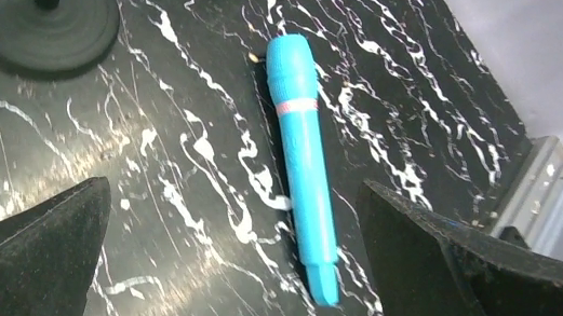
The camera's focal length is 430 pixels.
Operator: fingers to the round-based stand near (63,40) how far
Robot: about 22.1 cm
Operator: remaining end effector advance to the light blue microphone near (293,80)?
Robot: about 19.2 cm
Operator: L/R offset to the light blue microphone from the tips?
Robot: 4.9 cm right
